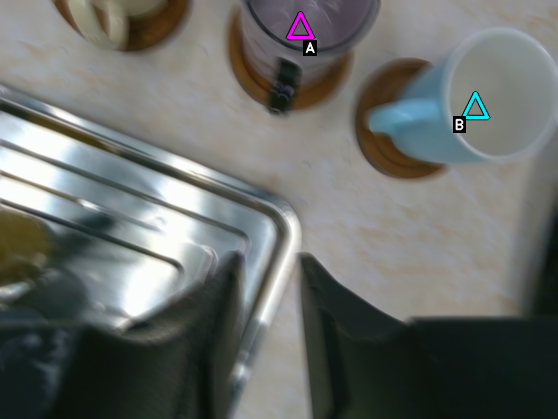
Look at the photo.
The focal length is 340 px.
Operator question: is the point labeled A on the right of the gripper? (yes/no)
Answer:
Yes.
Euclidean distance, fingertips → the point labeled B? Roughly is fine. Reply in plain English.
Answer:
roughly 23 cm
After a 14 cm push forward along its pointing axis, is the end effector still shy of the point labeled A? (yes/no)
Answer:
Yes.
